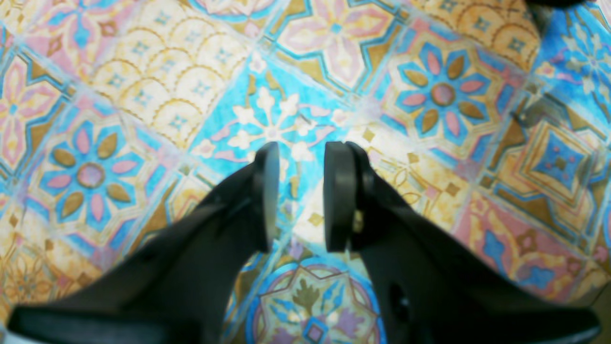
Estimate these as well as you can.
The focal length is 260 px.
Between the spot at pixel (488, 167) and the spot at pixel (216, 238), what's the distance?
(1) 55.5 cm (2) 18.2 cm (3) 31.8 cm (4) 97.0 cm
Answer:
2
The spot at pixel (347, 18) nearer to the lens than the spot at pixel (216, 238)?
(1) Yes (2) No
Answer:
2
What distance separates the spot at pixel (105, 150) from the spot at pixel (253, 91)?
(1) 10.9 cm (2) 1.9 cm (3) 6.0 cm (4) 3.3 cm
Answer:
1
